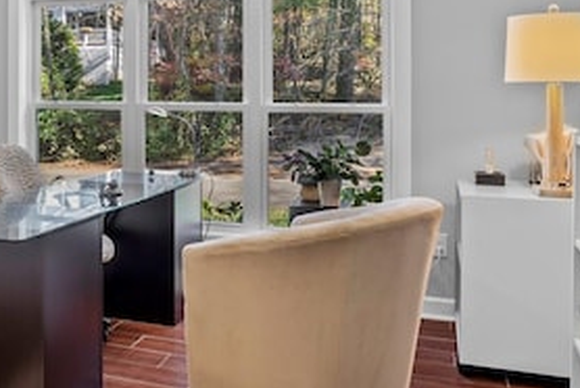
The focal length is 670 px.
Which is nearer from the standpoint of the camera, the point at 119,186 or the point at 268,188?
the point at 119,186

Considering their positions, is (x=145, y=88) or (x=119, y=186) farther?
(x=145, y=88)

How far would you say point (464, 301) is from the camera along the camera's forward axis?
9.82 feet

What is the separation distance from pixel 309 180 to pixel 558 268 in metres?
1.32

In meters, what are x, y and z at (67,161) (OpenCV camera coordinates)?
(-1.53, -0.22, 4.44)

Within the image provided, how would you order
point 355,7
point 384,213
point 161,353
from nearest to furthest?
point 384,213 < point 161,353 < point 355,7

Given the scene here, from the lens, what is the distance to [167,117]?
4192 millimetres

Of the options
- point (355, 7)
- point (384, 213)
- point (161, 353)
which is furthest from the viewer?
point (355, 7)

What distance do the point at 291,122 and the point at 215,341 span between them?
1940 mm

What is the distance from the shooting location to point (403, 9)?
3591 mm

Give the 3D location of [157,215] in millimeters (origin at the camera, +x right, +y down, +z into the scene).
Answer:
(-682, 106, 3394)

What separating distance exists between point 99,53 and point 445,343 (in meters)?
2.70

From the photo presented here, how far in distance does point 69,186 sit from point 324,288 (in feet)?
5.54

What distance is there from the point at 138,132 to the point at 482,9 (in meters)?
2.18

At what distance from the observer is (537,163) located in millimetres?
3320

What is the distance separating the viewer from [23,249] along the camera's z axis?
2215 millimetres

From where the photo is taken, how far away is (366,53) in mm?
3843

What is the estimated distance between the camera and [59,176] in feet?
14.6

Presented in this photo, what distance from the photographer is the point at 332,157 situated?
3.70 metres

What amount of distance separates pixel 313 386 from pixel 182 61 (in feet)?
8.19

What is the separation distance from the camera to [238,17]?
13.0 ft

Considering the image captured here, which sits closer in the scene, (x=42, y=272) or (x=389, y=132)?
(x=42, y=272)

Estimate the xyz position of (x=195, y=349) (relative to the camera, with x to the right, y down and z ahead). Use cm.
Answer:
(-34, 52, 237)
